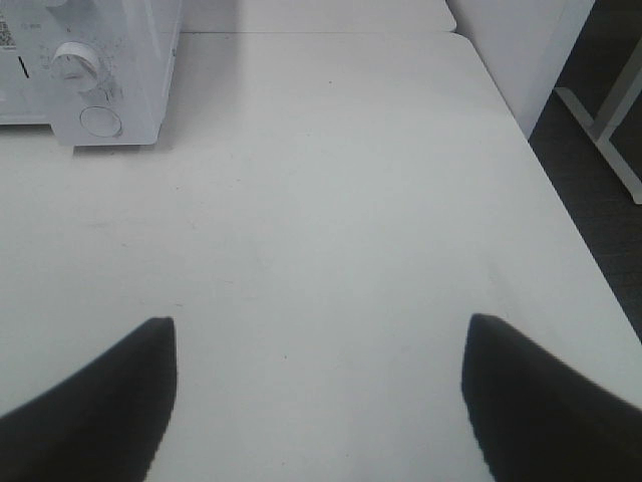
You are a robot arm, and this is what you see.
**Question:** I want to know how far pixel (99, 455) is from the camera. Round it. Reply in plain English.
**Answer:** The estimated depth of pixel (99, 455) from the camera is 8 cm.

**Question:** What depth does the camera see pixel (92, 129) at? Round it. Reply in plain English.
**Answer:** The camera sees pixel (92, 129) at a depth of 48 cm.

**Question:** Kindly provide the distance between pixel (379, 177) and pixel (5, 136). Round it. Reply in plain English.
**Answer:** Going straight from pixel (379, 177) to pixel (5, 136) covers 39 cm.

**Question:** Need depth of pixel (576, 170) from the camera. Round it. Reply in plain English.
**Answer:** Pixel (576, 170) has a depth from the camera of 159 cm.

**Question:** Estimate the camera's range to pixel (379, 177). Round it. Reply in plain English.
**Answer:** The depth of pixel (379, 177) is 51 cm.

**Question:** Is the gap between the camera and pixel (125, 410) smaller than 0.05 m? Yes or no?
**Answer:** No

